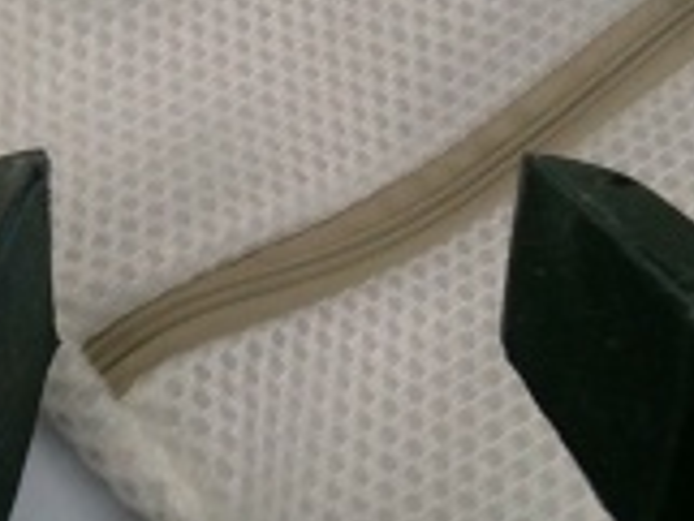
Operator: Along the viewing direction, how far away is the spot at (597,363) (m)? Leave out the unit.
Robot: 0.090
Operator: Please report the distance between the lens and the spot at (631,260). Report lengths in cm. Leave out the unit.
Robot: 8.5
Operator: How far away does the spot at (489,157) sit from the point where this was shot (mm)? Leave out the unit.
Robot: 194
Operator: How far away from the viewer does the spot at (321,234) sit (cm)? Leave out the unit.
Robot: 17.2
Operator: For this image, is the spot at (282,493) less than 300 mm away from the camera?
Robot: yes
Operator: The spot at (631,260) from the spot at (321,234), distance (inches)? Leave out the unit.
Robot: 3.6
